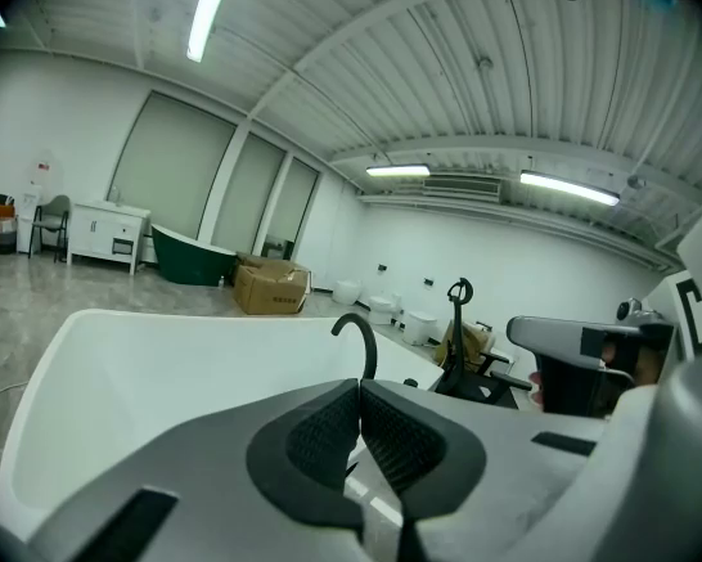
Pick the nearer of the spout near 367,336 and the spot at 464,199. the spout near 367,336
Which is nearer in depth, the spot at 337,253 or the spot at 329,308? the spot at 329,308
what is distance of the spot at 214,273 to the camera 2.52 m
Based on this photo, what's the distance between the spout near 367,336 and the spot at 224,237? 3.58 m
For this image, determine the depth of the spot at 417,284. 3.79 m
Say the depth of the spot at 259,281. 2.11 m
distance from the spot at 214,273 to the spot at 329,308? 2.03 m
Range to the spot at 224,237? 3.04 m
